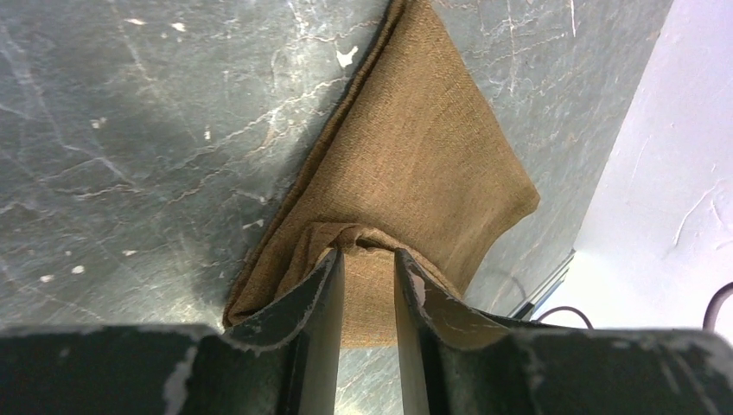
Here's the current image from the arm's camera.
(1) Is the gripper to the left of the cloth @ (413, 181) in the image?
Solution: Yes.
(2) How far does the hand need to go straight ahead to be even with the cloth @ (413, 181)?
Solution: 0.064 m.
